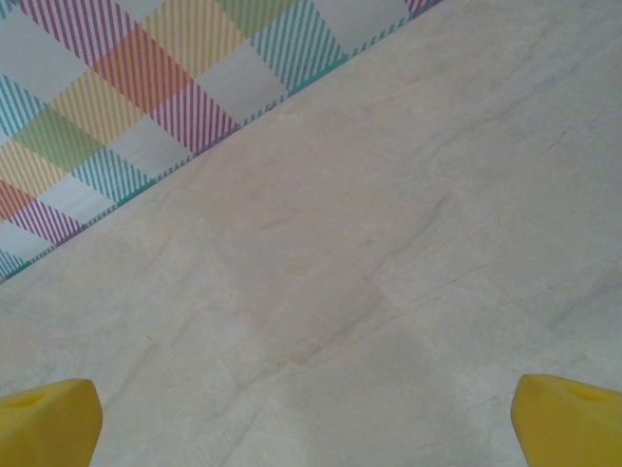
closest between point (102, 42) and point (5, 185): Point (102, 42)
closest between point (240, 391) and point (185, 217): Point (240, 391)
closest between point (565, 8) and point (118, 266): Point (565, 8)
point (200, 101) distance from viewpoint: 55 cm
